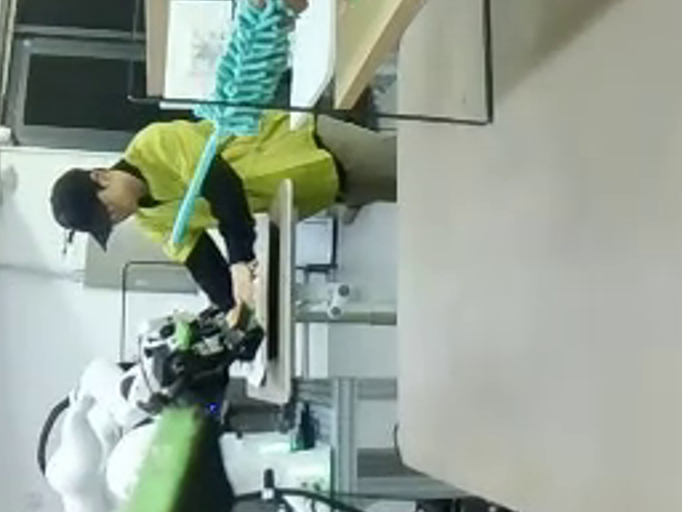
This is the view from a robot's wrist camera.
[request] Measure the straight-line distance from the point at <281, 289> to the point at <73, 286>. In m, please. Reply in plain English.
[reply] It's about 3.00 meters.
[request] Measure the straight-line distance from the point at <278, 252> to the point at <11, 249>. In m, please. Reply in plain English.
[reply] It's about 3.10 meters.
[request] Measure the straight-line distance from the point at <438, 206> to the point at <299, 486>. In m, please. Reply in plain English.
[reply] It's about 1.54 meters.
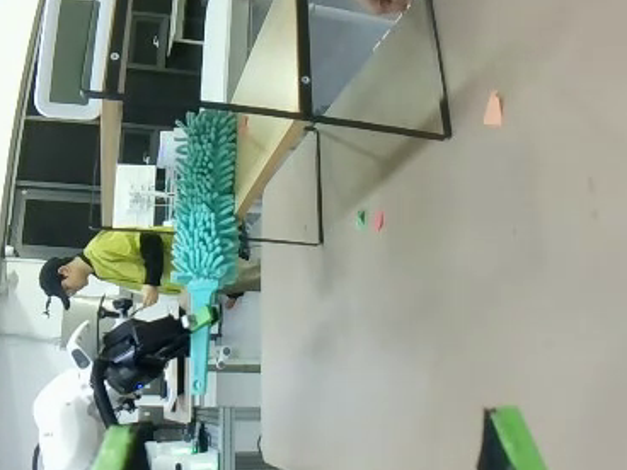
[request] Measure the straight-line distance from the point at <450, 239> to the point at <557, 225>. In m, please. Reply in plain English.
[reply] It's about 0.16 meters.
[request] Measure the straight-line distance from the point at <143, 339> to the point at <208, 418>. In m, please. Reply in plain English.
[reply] It's about 1.87 meters.
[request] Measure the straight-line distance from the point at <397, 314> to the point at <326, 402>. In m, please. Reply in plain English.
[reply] It's about 0.27 meters.
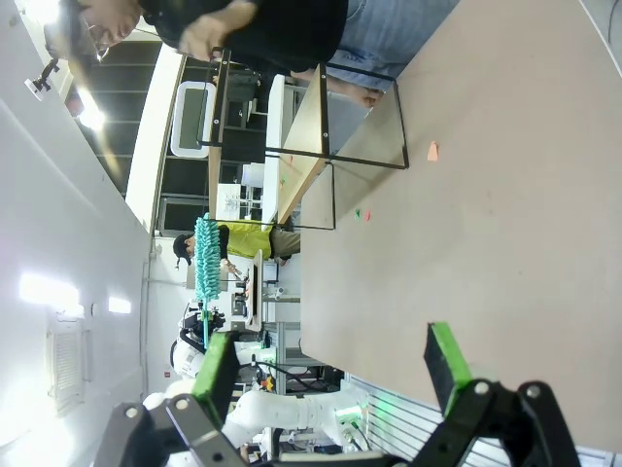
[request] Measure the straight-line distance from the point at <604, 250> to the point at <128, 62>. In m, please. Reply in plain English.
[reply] It's about 6.34 meters.
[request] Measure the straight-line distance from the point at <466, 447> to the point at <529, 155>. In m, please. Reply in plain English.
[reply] It's about 0.36 meters.
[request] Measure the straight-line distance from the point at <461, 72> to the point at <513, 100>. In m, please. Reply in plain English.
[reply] It's about 0.13 meters.
